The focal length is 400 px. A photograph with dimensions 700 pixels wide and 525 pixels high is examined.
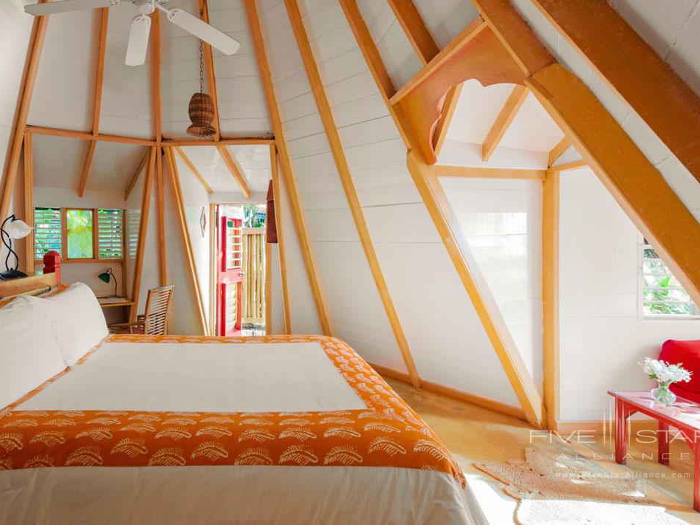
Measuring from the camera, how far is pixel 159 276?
4437 millimetres

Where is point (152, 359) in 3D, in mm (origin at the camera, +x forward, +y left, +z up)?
(2089, 1031, -509)

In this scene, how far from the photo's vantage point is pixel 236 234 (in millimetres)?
6663

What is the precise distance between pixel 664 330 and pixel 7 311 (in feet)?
13.1

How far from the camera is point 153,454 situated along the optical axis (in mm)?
1218

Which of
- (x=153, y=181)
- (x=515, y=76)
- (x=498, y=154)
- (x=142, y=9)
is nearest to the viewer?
(x=515, y=76)

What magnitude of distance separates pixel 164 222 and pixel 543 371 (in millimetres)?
3982

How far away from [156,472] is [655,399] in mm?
2825

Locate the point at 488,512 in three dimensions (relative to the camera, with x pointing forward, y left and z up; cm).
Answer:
(200, -71, -127)

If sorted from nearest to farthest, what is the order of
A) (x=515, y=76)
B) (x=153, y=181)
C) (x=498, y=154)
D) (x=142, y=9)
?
(x=515, y=76) → (x=142, y=9) → (x=498, y=154) → (x=153, y=181)

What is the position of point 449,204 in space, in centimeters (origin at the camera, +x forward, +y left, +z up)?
(263, -67, 39)

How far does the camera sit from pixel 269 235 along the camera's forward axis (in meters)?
4.17

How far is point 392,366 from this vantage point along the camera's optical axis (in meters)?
3.91

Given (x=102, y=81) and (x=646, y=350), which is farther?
(x=102, y=81)

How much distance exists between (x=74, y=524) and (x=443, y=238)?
2.26 meters

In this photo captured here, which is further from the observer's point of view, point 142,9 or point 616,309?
point 616,309

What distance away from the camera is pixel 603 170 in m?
1.07

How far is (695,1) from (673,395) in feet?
8.38

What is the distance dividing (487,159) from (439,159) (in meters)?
0.38

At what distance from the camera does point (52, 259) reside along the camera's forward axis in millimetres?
2799

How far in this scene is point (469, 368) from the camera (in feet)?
10.6

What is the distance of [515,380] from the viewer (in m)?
2.89

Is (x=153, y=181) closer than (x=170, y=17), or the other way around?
(x=170, y=17)
